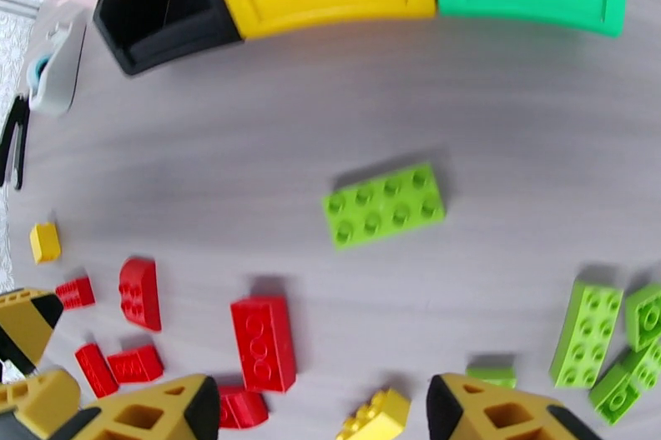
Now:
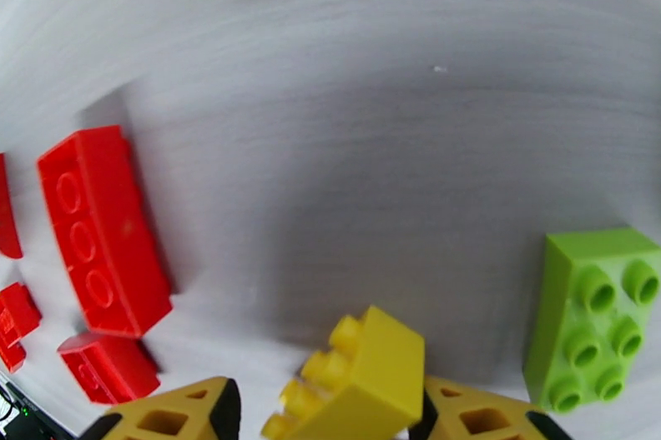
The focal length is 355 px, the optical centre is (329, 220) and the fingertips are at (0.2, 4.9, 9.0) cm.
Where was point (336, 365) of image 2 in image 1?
[372, 411]
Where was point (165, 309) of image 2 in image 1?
[293, 381]
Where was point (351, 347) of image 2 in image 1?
[380, 403]
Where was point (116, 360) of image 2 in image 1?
[247, 403]
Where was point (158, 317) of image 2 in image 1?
[290, 385]
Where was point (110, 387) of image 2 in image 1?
[238, 417]
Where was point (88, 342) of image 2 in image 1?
[229, 392]
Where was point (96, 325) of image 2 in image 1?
[251, 386]
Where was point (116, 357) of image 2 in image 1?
[248, 401]
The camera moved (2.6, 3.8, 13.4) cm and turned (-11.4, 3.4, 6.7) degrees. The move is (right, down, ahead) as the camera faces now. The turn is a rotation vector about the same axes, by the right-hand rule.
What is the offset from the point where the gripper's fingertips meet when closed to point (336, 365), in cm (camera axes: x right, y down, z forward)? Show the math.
Same point in image 1: (372, 411)
Lens distortion: too large to triangulate
Depth by eye ≈ 7.0 cm
Right of the camera ≈ 0.1 cm
Down from the camera ≈ 3.1 cm
Offset = (right, down, depth) - fingertips = (0.1, 3.1, 7.0) - (0.2, 4.9, 9.0) = (-0.1, -1.8, -2.0) cm
Between the fingers? no
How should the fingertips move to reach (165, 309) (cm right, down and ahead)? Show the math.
Same point in image 1: (293, 381)
Lens distortion: too large to triangulate
Depth by eye ≈ 10.3 cm
Right of the camera ≈ -5.3 cm
Down from the camera ≈ 2.9 cm
Offset = (right, down, depth) - fingertips = (-5.3, 2.9, 10.3) - (0.2, 4.9, 9.0) = (-5.5, -2.0, 1.3) cm
Between the fingers? no
